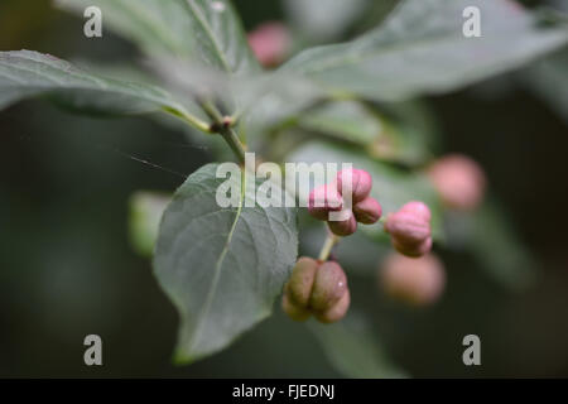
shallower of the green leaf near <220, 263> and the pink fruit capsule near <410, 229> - The green leaf
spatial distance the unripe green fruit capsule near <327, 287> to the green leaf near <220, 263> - 2.9 cm
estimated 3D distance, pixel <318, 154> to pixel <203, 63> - 5.4 cm
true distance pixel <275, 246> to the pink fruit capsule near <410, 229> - 3.3 cm
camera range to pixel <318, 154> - 25.2 cm
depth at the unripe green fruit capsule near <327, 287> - 18.8 cm
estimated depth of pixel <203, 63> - 20.7 cm
